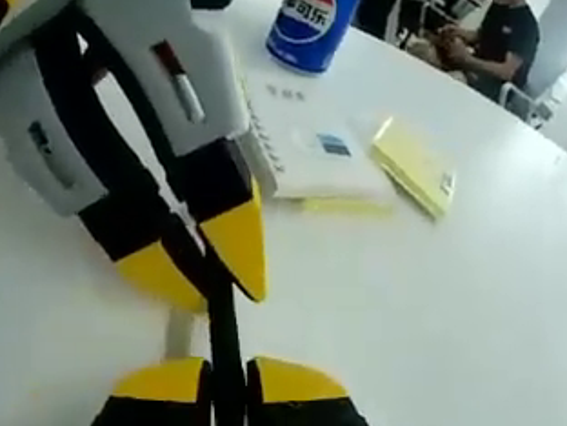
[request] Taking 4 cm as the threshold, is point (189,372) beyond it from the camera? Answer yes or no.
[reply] Yes
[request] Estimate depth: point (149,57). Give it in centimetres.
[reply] 9.8 cm
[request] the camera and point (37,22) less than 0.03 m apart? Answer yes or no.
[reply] No
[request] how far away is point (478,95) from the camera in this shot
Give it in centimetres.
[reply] 58.4 cm
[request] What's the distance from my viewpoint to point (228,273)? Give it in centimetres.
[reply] 14.3 cm
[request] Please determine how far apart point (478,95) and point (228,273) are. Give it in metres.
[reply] 0.613 m
